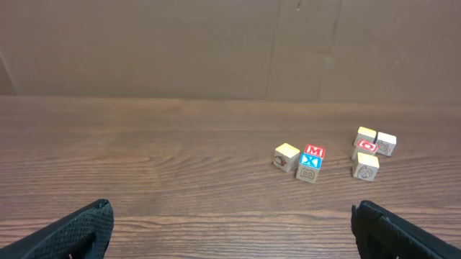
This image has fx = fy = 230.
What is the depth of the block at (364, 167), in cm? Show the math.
Physical span ≈ 3.9 cm
Edge pixels: (362, 178), (368, 155)
Apparent span = sqrt((368 - 362)^2 + (178 - 155)^2) = 24 px
Distance = focal length * physical span / apparent span = 230 * 3.9 / 24 = 37.4 cm
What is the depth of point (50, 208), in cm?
28.9
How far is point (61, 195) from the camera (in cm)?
30.7
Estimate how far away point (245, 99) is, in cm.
62.7
